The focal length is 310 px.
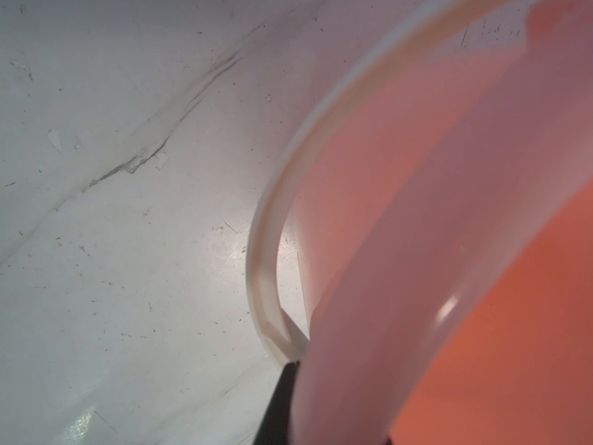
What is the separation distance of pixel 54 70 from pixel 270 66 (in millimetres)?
117

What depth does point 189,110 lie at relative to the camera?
19.7cm

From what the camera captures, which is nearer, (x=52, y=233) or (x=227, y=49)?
(x=227, y=49)

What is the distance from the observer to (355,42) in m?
0.194

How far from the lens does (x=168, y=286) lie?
0.792 feet

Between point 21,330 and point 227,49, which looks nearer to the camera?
point 227,49

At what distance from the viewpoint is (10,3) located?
16.7 centimetres

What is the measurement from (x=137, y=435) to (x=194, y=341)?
0.101 meters

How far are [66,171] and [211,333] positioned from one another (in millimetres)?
145

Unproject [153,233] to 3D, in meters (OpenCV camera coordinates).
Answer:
(-0.095, 0.006, 0.224)

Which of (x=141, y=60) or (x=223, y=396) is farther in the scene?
(x=223, y=396)

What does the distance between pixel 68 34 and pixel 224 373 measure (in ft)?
0.808

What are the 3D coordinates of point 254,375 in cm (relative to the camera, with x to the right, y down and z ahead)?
(-3.5, 12.5, 28.6)

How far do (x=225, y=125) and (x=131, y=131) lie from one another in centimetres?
5.4

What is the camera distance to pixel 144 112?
19.4 centimetres

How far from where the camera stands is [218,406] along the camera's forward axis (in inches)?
11.55

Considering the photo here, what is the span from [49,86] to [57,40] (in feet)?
0.078

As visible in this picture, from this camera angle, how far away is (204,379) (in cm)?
27.9

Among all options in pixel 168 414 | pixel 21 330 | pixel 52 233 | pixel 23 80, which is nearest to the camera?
pixel 23 80

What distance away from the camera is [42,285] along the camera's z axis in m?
0.227

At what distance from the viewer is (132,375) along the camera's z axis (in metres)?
0.266

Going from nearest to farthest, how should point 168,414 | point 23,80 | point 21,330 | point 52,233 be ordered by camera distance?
point 23,80 < point 52,233 < point 21,330 < point 168,414

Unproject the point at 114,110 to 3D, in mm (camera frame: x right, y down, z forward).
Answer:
(-106, -62, 192)
